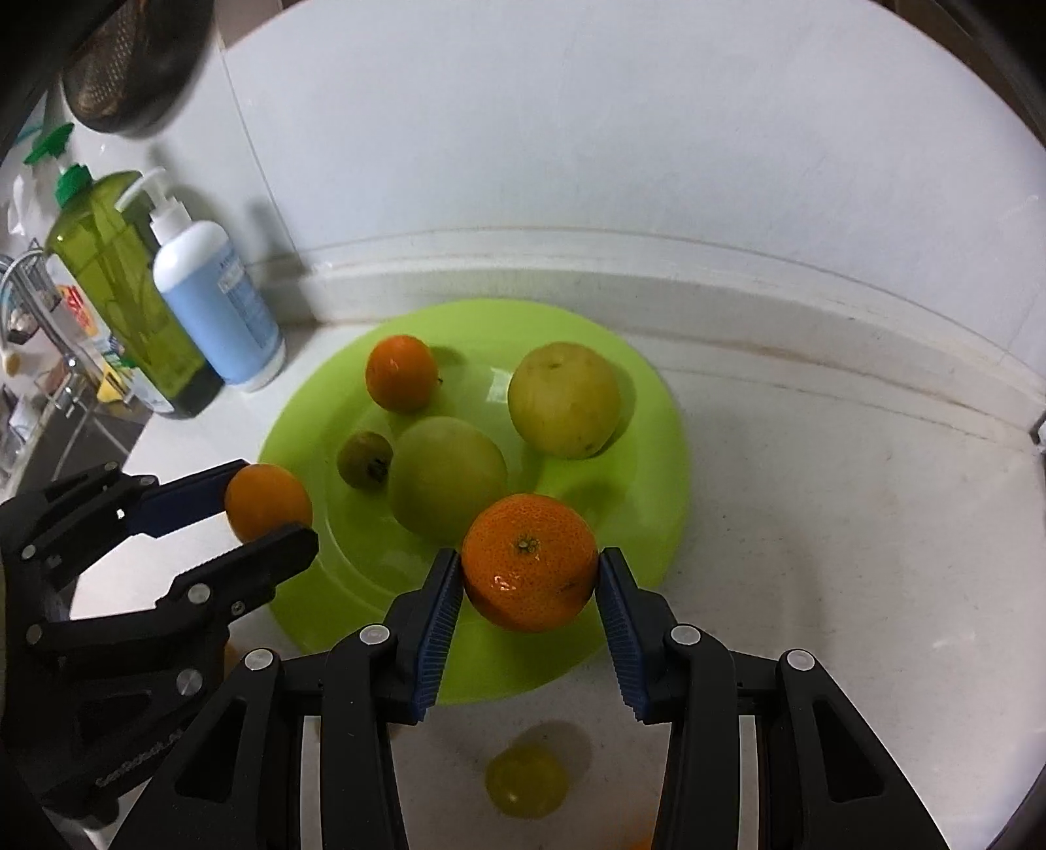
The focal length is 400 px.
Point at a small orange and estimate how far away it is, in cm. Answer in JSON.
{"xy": [528, 553], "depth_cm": 10.5}
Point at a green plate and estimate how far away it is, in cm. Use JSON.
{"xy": [629, 491], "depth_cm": 16.6}
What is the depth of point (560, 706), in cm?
13.4
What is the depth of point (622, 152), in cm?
16.0
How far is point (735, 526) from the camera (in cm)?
16.7
